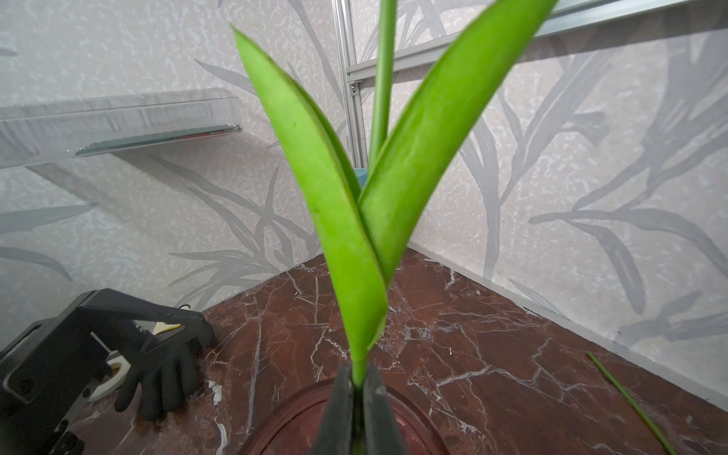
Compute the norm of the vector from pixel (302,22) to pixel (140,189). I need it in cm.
48.0 cm

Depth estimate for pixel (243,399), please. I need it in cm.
36.9 cm

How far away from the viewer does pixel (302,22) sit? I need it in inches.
22.7 in

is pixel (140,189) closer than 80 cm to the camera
Yes

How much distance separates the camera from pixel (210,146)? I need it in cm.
55.3 cm

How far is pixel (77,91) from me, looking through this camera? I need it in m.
0.427 m

